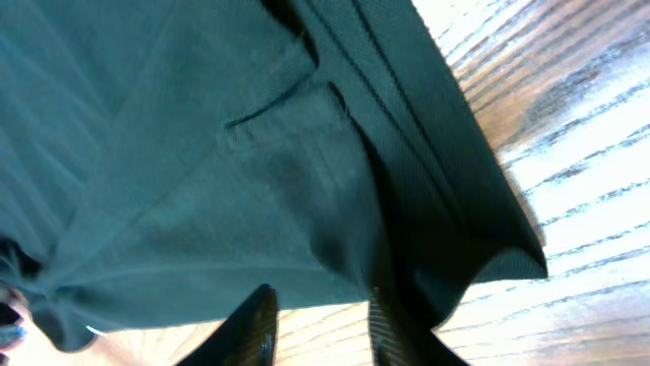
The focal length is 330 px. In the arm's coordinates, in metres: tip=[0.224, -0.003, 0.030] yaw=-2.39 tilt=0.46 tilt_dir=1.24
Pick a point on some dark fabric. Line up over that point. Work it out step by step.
Dark fabric: at (245, 148)
Spot straight below the gripper: (356, 233)
Error right in the image ≈ -0.046 m
Error up in the image ≈ 0.021 m
Image right, in the arm's axes = (cos(yaw), sin(yaw)) = (cos(-2.39), sin(-2.39)) = (-0.731, -0.683)
Image up, in the arm's axes = (-sin(yaw), cos(yaw)) = (0.683, -0.731)
Move = error right × image right + error up × image up = -0.046 × (-0.731, -0.683) + 0.021 × (0.683, -0.731) = (0.048, 0.016) m
New position = tip + move = (0.224, -0.003) + (0.048, 0.016) = (0.272, 0.013) m
Distance to move = √(0.048² + 0.016²) = 0.051 m
Lined up before moving (within 0.02 m)? 0.051 ≥ 0.02, so no
